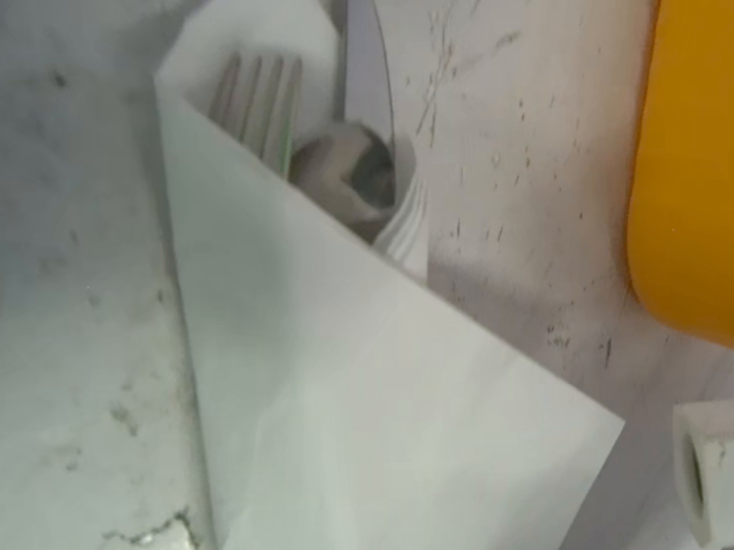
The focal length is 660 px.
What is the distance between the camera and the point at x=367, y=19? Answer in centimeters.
~16.5 centimeters
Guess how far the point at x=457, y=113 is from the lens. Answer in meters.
~0.186 meters
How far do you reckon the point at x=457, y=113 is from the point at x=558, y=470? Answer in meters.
~0.104 meters
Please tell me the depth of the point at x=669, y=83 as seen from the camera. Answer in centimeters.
~22.3 centimeters
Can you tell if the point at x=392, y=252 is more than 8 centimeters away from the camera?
Yes
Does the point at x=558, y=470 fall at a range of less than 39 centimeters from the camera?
Yes
